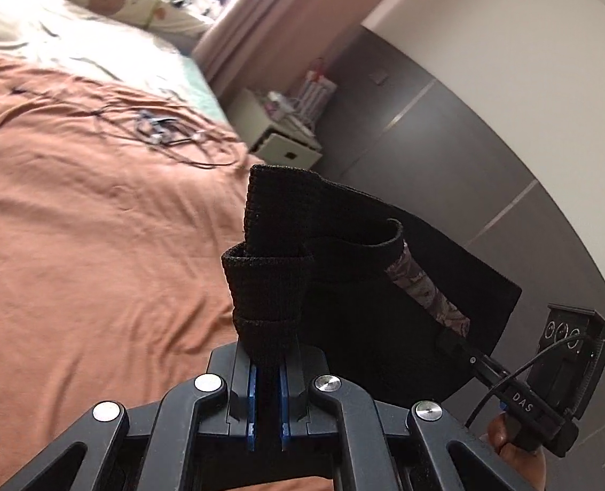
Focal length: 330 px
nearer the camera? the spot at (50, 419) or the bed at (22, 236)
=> Pretty sure it's the spot at (50, 419).
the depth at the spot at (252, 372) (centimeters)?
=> Somewhere near 8.7 centimeters.
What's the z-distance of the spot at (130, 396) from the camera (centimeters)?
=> Its depth is about 32.6 centimeters.
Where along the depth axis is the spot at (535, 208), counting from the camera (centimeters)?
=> The spot at (535, 208) sits about 110.6 centimeters away.
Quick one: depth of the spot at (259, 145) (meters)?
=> About 1.450 meters from the camera.
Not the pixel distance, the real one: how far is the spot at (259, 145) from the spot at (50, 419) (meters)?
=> Close to 1.380 meters.
